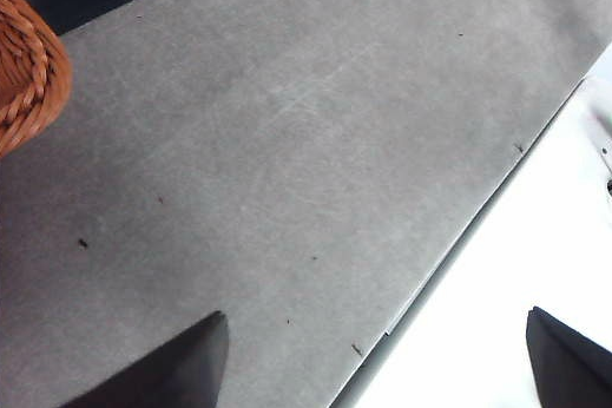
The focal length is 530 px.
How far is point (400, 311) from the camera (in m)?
0.34
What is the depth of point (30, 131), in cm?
21.7
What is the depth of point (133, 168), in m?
0.29
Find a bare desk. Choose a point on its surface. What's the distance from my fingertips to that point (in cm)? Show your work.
Where the fingertips would meet: at (383, 323), depth: about 12.3 cm
Bare desk: at (300, 149), depth: about 34.2 cm
Forward = object depth - fingertip depth = 34.2 - 12.3 = 21.9 cm
Right of the fingertips: about -5.2 cm
Down from the fingertips: about -5.9 cm
Total distance = sqrt(forward^2 + right^2 + down^2) = sqrt(21.9^2 + (-5.2)^2 + (-5.9)^2) = 23.3 cm
